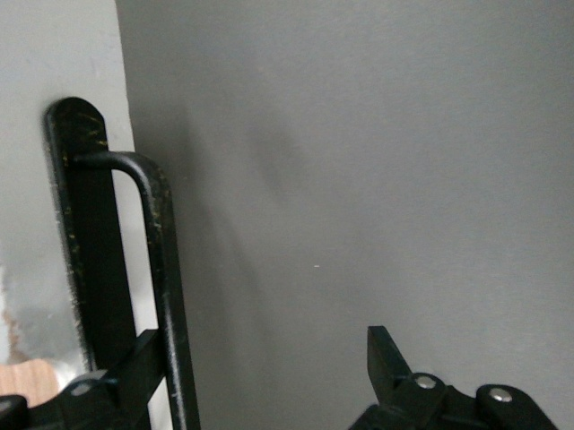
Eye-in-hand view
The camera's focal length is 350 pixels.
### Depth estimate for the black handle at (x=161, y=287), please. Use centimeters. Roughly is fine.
about 13cm

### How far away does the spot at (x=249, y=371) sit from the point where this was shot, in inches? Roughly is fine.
about 13in

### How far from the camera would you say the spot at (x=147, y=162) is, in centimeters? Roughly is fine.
about 14cm

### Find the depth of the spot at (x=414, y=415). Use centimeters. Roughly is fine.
about 9cm

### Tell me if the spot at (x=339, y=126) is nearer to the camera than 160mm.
no

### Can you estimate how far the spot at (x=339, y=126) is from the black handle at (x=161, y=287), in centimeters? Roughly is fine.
about 19cm

